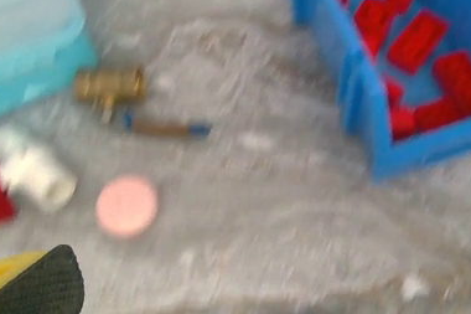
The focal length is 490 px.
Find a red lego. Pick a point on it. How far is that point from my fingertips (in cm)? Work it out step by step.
Where the fingertips would meet: pixel (312, 279), depth ≈ 9.3 cm
Red lego: pixel (417, 42), depth ≈ 47.5 cm
Ahead = object depth - fingertip depth = 47.5 - 9.3 = 38.2 cm
Right of the fingertips ≈ 10.7 cm
Down from the fingertips ≈ -8.7 cm
Total distance = √(ahead² + right² + down²) = √(38.2² + 10.7² + (-8.7)²) = 40.6 cm
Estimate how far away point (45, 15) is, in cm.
39.2
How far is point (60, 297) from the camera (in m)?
0.088
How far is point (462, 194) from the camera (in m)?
0.419
